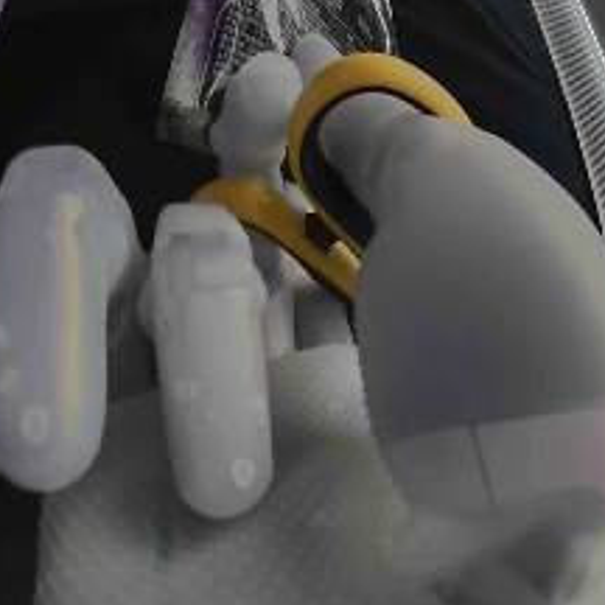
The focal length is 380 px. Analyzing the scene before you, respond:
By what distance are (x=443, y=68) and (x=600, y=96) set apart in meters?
0.716

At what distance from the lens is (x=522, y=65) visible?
1.139 m

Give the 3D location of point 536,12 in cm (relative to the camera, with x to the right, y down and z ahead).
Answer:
(104.9, -99.4, 124.5)

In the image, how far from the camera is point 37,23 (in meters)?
0.556

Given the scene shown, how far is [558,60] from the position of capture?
1.186 meters

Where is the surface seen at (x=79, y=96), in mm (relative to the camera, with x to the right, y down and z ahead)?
(-414, -266, 580)

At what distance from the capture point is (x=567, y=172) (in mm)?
1117

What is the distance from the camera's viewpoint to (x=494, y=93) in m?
1.036

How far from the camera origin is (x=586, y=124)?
3.623ft

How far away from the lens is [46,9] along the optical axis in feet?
1.850

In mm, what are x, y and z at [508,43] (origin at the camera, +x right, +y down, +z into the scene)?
(780, -756, 1132)

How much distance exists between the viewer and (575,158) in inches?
45.54

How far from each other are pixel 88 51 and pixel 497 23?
136.9 centimetres

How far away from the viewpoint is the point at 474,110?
0.979m
